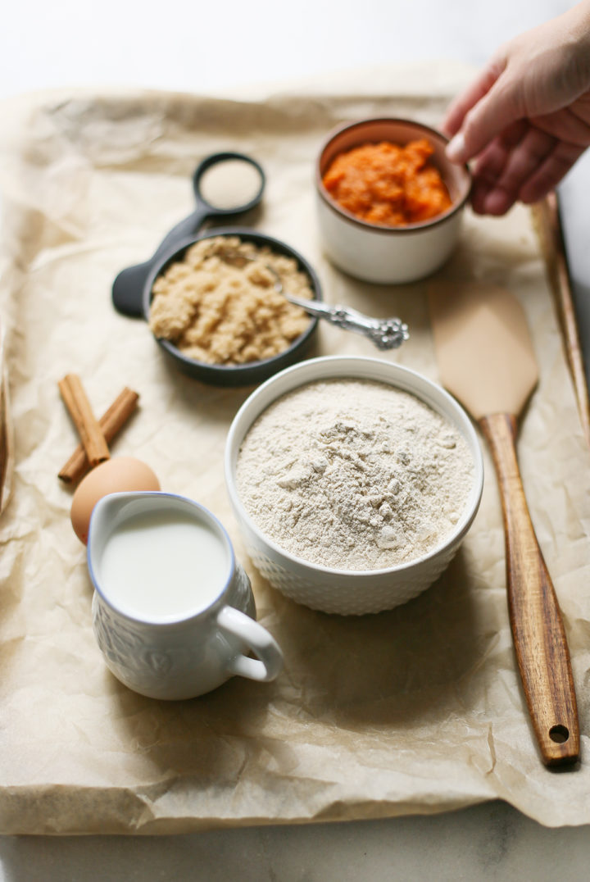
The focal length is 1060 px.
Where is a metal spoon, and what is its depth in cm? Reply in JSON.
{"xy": [343, 315], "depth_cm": 60.1}
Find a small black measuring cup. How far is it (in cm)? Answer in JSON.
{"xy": [182, 231], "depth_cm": 66.3}
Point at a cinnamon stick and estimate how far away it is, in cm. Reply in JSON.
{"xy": [107, 430], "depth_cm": 59.2}
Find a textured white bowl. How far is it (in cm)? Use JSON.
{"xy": [325, 578], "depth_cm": 49.0}
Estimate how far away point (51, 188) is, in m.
0.68
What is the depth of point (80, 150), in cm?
69.8
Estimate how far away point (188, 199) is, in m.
0.70
